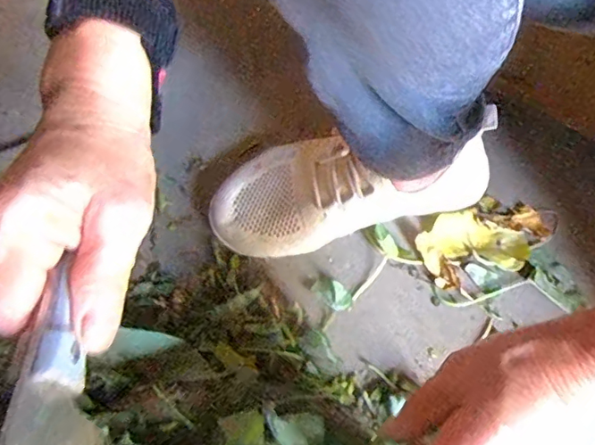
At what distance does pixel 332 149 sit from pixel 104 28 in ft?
0.748

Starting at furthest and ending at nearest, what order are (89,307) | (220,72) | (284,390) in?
(220,72) → (284,390) → (89,307)

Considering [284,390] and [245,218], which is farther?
[245,218]

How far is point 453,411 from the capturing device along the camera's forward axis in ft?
0.834

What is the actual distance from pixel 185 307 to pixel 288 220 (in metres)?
0.107

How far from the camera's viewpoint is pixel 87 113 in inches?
9.28

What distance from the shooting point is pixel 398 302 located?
0.441 meters

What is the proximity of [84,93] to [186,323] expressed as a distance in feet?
0.735

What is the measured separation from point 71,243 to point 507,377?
201 millimetres

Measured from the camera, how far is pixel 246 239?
435 mm

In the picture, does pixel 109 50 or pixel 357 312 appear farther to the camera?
pixel 357 312

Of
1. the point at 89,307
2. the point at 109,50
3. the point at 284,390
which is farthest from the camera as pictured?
the point at 284,390

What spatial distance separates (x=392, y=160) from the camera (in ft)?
1.176

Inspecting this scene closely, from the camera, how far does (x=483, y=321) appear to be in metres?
0.434

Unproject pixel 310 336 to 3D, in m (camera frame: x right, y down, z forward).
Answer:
(0.010, 0.091, 0.422)

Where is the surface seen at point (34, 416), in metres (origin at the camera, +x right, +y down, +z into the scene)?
(-0.096, 0.071, 0.195)

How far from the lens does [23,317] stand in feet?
0.695

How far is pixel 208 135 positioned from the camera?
0.490 metres

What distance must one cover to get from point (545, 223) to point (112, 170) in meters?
0.384

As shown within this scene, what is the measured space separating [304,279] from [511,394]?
0.228 meters

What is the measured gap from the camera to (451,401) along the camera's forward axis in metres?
0.258

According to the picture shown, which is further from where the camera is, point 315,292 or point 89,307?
point 315,292

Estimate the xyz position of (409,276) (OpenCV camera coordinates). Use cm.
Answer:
(9.5, 4.6, 45.1)
